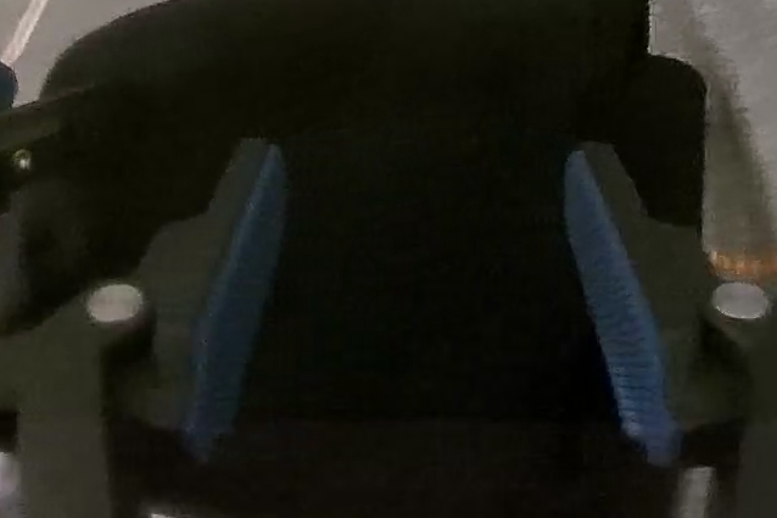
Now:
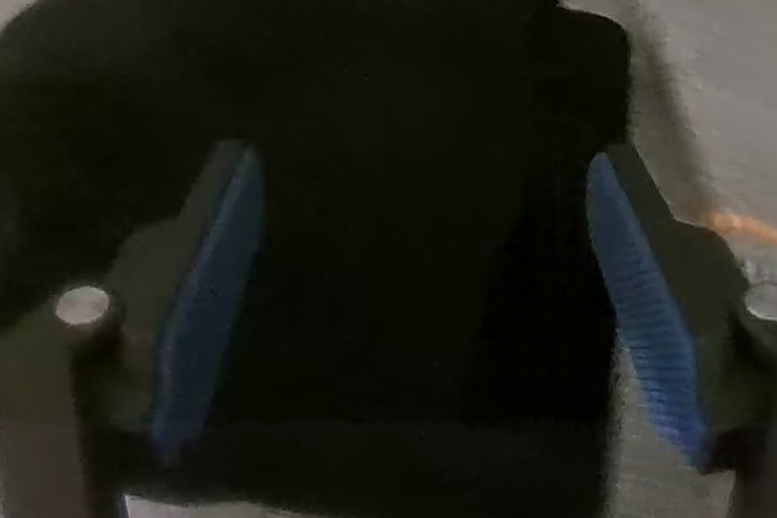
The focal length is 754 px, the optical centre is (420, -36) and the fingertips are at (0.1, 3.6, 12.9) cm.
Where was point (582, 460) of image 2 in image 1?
[634, 484]
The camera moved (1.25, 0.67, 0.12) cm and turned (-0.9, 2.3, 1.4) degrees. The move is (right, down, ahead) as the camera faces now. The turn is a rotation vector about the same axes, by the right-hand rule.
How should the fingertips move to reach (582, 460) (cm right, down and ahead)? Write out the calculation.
In image 1: (634, 484)
Lens distortion: too large to triangulate
Estimated depth ≈ 11.8 cm
Right of the camera ≈ 3.1 cm
Down from the camera ≈ 9.4 cm
From the fingertips = (right, down, depth) - fingertips = (3.1, 9.4, 11.8) - (0.1, 3.6, 12.9) = (3.0, 5.8, -1.1) cm
Between the fingers? no
